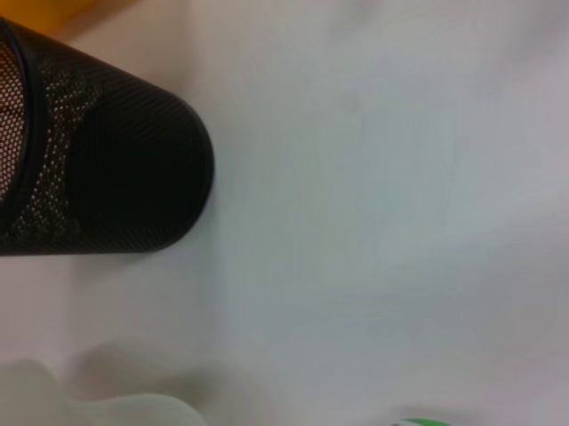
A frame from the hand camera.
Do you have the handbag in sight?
No.

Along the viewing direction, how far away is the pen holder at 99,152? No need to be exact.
Approx. 18 centimetres.

